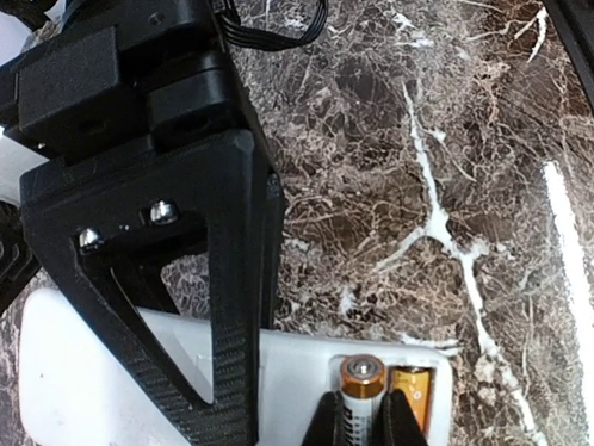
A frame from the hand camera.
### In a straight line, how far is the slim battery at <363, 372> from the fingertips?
14 millimetres.

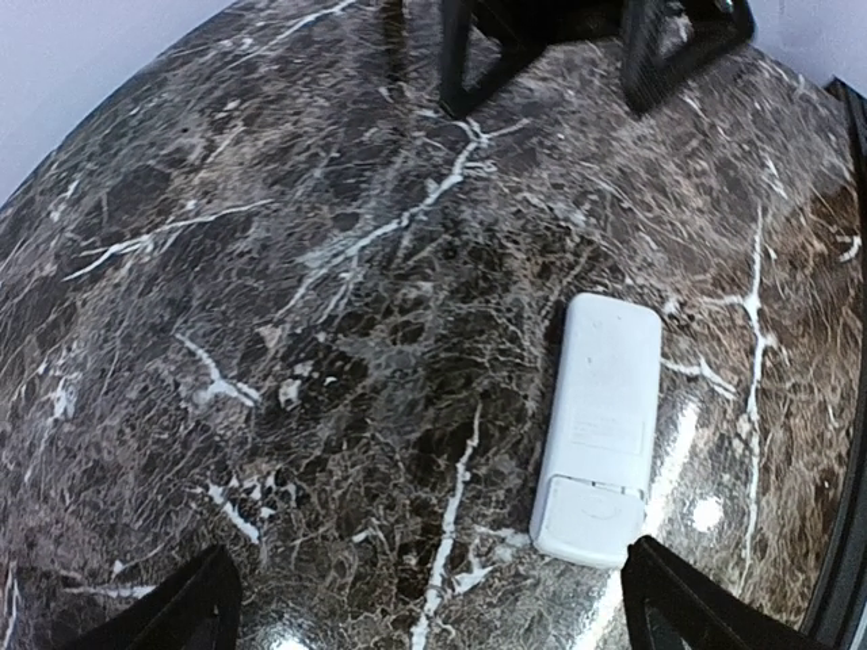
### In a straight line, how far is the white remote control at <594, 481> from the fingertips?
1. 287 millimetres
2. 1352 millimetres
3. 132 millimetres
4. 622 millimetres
3.

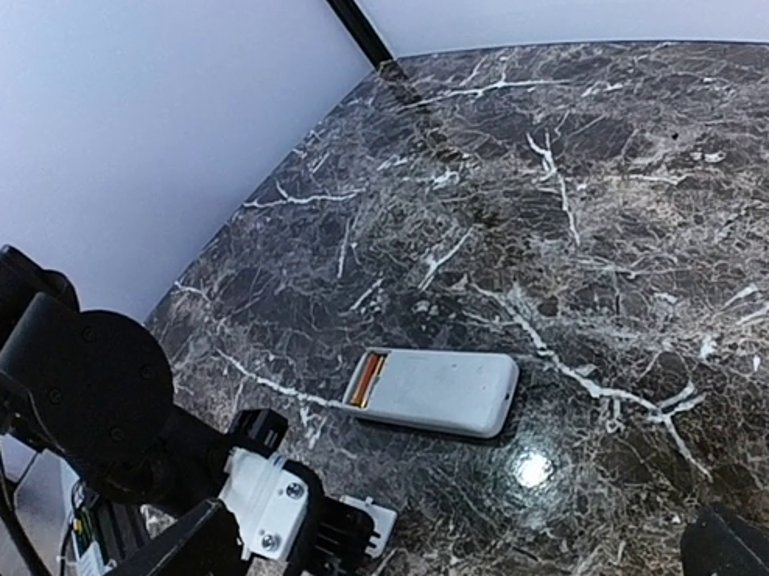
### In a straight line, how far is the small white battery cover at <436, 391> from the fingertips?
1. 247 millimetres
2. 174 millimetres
1.

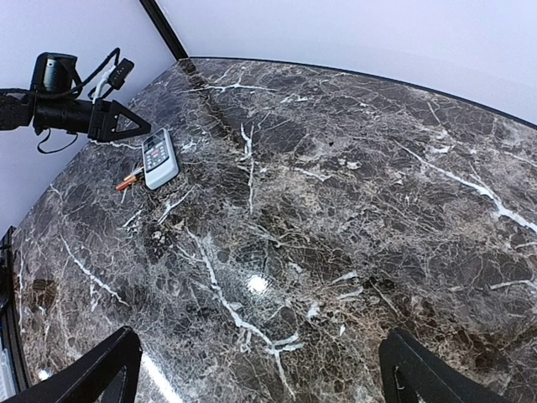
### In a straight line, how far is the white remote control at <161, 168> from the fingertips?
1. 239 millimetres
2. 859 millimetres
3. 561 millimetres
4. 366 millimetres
4.

